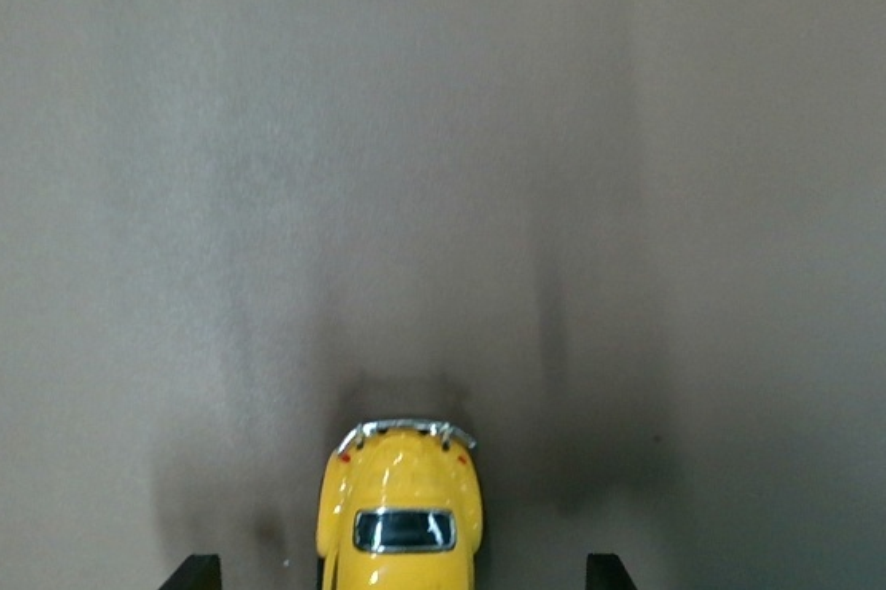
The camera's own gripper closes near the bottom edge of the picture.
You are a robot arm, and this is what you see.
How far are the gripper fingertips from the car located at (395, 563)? about 1.9 cm
